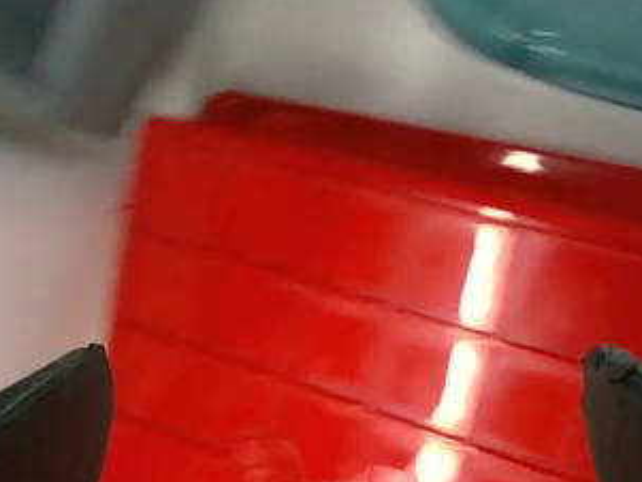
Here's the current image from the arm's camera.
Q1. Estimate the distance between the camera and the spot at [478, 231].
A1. 28.9 centimeters.

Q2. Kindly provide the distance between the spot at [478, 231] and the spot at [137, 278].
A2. 14.9 centimeters.

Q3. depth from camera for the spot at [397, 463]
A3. 30.7 centimeters.

